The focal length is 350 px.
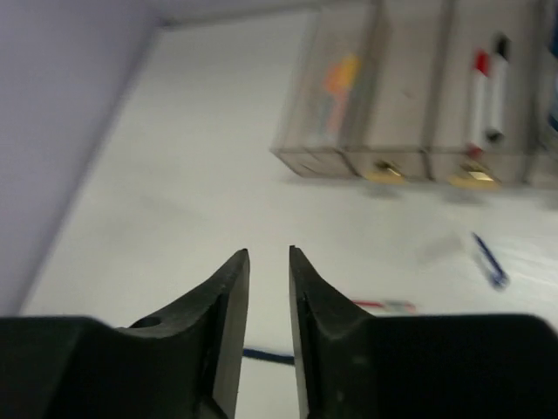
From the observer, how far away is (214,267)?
1.459 feet

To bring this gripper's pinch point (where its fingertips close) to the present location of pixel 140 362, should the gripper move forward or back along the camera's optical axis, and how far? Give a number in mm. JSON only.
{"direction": "back", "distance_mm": 103}

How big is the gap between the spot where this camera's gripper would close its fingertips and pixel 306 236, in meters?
0.252

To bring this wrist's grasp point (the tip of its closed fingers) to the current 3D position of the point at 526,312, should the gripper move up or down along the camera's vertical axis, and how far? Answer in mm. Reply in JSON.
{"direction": "down", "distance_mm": 63}

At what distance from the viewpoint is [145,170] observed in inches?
23.06

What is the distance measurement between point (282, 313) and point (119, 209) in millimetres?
359

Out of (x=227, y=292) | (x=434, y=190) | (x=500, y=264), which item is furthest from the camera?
(x=434, y=190)

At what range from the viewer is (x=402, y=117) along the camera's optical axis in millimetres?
393

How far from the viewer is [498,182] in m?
0.303

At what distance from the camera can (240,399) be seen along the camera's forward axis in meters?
0.369

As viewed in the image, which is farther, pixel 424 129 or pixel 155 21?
pixel 155 21

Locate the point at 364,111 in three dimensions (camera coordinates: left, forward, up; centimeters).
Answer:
(-9.9, 40.5, 11.9)

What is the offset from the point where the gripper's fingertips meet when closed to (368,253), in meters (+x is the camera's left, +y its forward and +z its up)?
(-0.096, 0.209, -0.024)

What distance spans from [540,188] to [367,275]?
17.3 cm

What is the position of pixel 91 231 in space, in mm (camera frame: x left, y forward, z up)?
(331, 598, -34)

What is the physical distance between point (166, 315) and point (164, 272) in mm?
431

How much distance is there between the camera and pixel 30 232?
2.068 feet

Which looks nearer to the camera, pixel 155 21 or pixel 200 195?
pixel 200 195

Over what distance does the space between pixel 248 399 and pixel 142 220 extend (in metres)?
0.317

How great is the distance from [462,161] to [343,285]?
164 mm

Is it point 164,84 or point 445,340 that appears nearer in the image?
point 445,340

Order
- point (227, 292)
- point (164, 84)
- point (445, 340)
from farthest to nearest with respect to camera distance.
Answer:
point (164, 84) > point (227, 292) > point (445, 340)

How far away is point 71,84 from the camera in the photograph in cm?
63.6

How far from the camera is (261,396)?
0.358 metres

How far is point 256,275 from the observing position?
16.21 inches

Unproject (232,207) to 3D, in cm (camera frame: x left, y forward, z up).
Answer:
(6.5, 46.6, 0.6)

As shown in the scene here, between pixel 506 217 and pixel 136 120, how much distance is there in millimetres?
618
